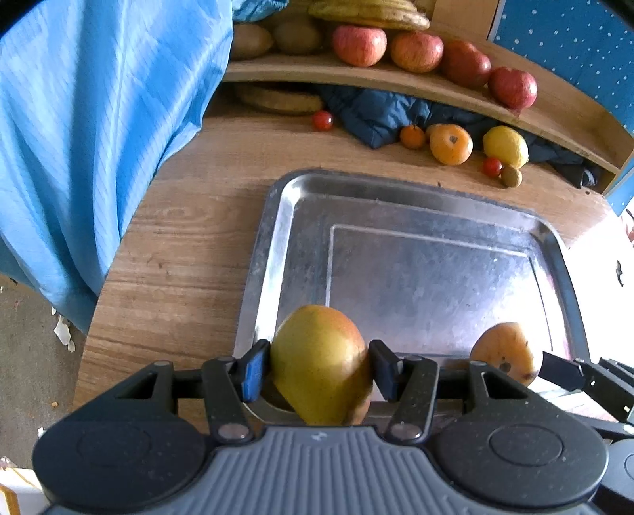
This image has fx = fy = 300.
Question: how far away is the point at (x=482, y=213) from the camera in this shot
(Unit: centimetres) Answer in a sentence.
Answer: Relative to the camera, the point at (x=482, y=213) sits at a depth of 25.0 cm.

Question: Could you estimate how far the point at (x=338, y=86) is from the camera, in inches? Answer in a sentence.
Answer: The point at (x=338, y=86) appears at a camera distance of 11.3 in.

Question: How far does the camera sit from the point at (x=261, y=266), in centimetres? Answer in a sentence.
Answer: The estimated depth of the point at (x=261, y=266) from the camera is 19.3 cm.

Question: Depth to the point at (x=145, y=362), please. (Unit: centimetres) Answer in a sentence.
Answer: In this image, the depth of the point at (x=145, y=362) is roughly 16.5 cm.

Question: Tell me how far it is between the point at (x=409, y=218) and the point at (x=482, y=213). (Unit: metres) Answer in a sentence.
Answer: The actual distance between the point at (x=409, y=218) and the point at (x=482, y=213) is close to 0.081 m.

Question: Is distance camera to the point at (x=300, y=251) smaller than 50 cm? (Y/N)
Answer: Y

